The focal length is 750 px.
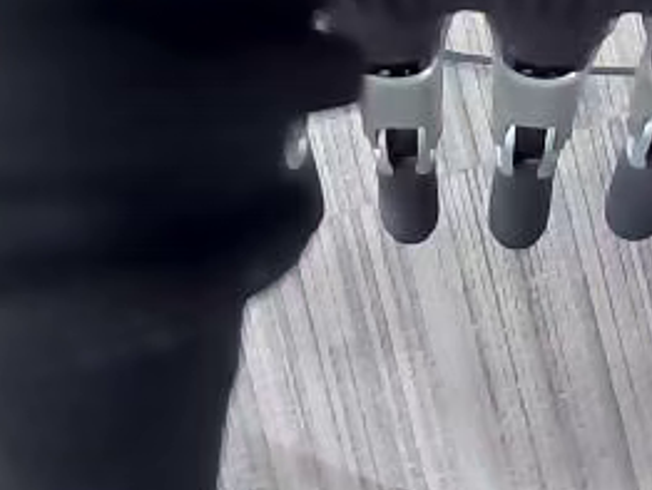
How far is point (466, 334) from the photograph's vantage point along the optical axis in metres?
0.612

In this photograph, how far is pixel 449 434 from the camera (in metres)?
0.607

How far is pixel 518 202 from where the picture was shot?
218mm

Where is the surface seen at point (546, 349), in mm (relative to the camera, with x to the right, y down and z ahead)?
(175, 82, 581)

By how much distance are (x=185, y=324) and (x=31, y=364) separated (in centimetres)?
1.2

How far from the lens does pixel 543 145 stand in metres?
0.188

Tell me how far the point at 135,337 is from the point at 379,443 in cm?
59.8

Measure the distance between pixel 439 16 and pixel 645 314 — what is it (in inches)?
19.84

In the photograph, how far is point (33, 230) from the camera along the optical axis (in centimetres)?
5.5

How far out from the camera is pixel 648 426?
539 mm

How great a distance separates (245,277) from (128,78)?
18mm

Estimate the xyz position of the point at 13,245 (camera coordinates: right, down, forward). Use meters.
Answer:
(-0.021, 0.000, 0.055)

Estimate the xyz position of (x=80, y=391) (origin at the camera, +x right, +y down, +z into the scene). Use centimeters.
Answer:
(-1.9, 1.2, 6.2)

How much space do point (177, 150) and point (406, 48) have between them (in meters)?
0.064

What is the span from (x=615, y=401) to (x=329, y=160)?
1.057 feet

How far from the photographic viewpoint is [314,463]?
25.88 inches

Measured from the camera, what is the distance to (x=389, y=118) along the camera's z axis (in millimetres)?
154

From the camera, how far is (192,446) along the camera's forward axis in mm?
71
